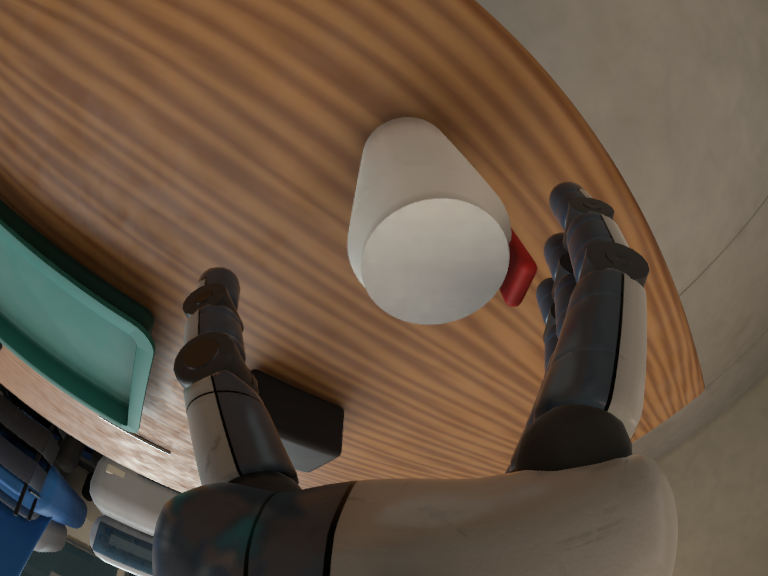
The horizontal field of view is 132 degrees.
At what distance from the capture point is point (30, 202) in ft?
0.481

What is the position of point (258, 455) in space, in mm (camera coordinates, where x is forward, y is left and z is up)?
(63, 27, -37)

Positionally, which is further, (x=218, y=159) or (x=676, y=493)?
(x=676, y=493)

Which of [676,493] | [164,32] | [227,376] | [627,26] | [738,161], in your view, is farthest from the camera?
[676,493]

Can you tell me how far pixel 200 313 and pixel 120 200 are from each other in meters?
0.128

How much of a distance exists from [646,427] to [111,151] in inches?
26.58

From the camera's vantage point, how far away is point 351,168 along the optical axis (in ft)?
0.513

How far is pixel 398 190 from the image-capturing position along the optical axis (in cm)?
7.4

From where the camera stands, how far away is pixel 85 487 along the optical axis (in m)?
2.524

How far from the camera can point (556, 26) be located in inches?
25.65

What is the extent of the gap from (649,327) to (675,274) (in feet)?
4.942

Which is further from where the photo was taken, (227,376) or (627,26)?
(627,26)

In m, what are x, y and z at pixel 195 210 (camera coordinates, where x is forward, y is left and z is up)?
(0.166, 0.107, 0.044)

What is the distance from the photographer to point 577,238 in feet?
0.277

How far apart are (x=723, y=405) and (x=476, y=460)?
15.144ft

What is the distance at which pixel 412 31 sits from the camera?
116 mm

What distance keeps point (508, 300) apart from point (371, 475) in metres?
0.386

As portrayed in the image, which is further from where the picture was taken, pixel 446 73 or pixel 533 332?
pixel 533 332

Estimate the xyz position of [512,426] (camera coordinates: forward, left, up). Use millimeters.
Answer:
(314, -135, -146)

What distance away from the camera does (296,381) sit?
0.257 m

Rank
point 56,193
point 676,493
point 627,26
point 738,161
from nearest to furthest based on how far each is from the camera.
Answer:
1. point 56,193
2. point 627,26
3. point 738,161
4. point 676,493

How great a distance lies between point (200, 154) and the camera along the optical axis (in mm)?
147

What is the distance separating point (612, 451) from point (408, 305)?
0.196 ft
